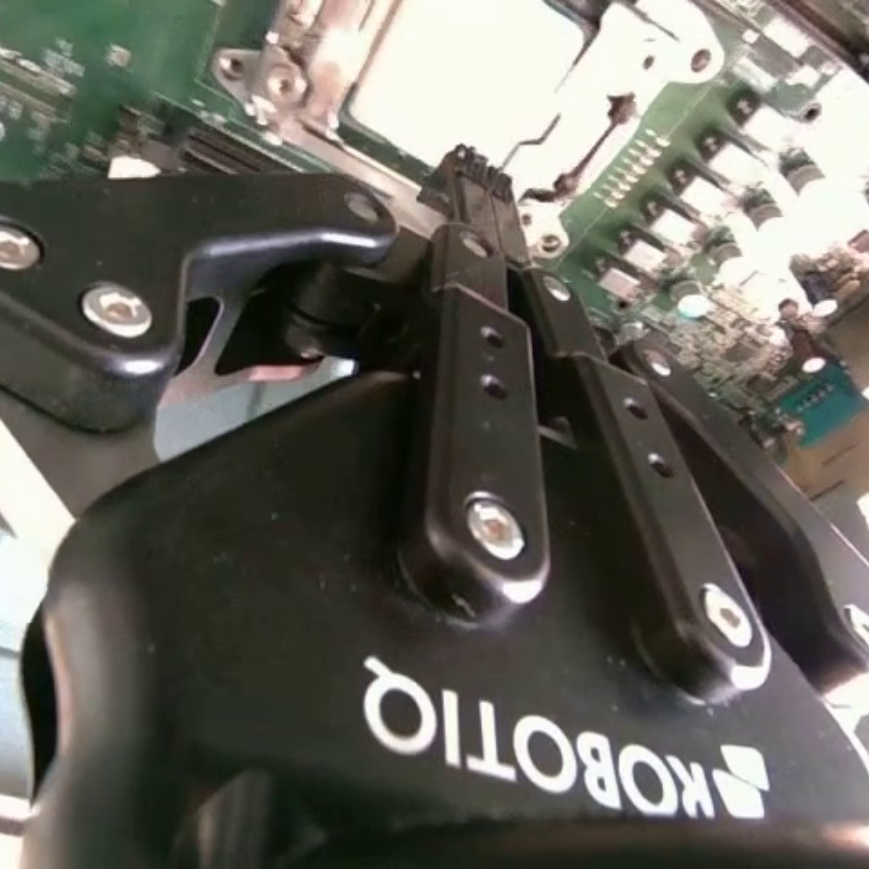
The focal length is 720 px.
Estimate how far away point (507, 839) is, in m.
0.053
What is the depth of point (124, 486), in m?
0.072
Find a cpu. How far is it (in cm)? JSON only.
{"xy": [460, 62], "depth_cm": 15.6}
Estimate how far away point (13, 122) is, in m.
0.161
